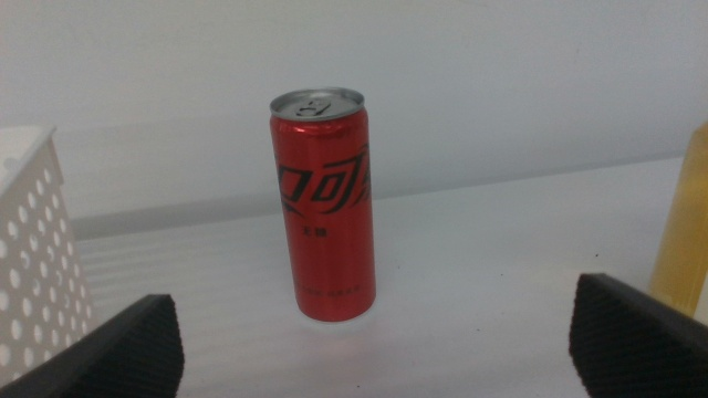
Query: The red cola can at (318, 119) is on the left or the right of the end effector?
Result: left
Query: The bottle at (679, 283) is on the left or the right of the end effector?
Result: right
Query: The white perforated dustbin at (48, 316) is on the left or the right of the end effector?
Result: left
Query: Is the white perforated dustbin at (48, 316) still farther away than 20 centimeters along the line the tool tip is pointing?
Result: nope
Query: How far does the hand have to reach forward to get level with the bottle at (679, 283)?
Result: about 15 centimeters
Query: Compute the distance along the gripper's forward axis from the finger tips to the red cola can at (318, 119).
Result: about 17 centimeters
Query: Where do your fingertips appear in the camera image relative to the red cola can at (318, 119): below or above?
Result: below
